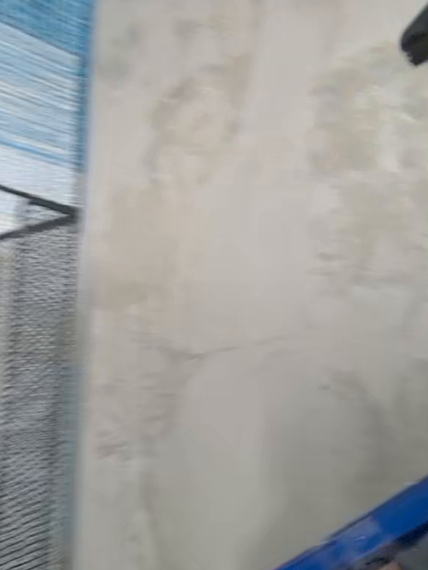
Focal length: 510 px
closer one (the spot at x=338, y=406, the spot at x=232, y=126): spot at x=338, y=406
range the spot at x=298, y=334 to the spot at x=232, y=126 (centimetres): 16.2
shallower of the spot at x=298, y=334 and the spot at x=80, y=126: spot at x=298, y=334
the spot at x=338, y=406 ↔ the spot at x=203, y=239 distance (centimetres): 15.2
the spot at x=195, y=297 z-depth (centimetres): 37.8
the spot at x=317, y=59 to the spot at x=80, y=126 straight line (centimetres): 27.2
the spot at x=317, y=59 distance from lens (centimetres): 33.9
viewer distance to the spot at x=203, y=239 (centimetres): 38.1
